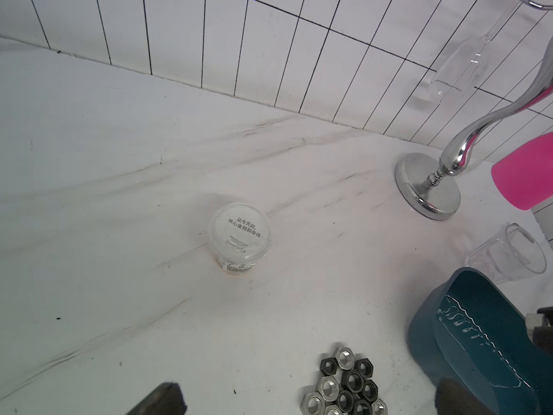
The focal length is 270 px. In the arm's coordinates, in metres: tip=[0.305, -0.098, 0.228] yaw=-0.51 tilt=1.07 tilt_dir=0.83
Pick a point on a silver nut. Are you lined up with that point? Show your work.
Silver nut: at (313, 404)
Where the gripper would land if it went straight down: (216, 406)
Offset right in the image ≈ 0.101 m
Offset up in the image ≈ 0.003 m
Image right, in the arm's axes = (cos(yaw), sin(yaw)) = (cos(-0.51), sin(-0.51)) = (0.873, -0.488)
Image up, in the arm's axes = (-sin(yaw), cos(yaw)) = (0.488, 0.873)
Move = offset right × image right + offset up × image up = 0.101 × (0.873, -0.488) + 0.003 × (0.488, 0.873) = (0.090, -0.047) m
Goal = tip + move = (0.305, -0.098) + (0.090, -0.047) = (0.395, -0.145) m
Length of the move = √(0.090² + (-0.047)²) = 0.102 m
Lined up (within 0.02 m)? 0.102 ≥ 0.02, so no
